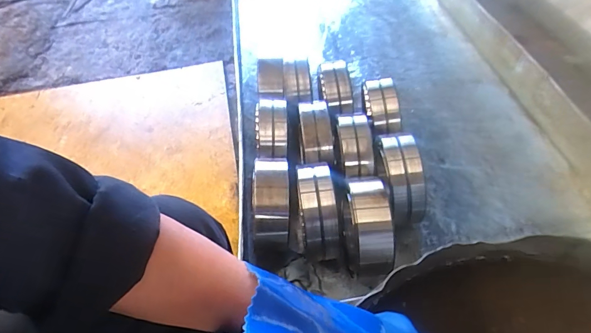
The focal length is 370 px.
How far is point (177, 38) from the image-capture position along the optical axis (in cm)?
147.2

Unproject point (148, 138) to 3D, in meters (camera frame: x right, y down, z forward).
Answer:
(-0.439, -0.082, 1.099)

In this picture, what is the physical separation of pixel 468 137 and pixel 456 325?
542 mm

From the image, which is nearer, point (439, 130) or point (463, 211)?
point (463, 211)

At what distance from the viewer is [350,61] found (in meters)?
1.082

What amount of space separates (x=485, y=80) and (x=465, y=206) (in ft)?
1.282

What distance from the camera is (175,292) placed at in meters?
0.283

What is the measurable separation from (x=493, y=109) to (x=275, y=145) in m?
0.539

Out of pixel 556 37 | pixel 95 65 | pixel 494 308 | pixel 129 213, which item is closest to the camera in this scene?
pixel 129 213

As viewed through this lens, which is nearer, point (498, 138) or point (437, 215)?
point (437, 215)

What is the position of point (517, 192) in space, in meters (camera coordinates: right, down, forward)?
(0.443, 0.052, 0.732)

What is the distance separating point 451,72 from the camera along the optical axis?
980mm

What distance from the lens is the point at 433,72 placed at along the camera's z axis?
99.5 cm

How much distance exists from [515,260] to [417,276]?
0.127 m

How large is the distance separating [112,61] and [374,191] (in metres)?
1.234

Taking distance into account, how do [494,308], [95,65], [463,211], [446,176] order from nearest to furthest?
[494,308], [463,211], [446,176], [95,65]

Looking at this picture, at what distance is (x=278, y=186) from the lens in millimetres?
645

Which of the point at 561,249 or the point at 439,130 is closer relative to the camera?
the point at 561,249

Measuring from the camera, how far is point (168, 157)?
106.4 centimetres

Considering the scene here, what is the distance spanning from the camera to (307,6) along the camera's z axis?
140.5 cm

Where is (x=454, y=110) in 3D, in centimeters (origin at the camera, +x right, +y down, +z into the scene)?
(39.3, -13.8, 90.9)

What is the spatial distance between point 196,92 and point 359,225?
837 mm

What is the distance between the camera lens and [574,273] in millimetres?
454
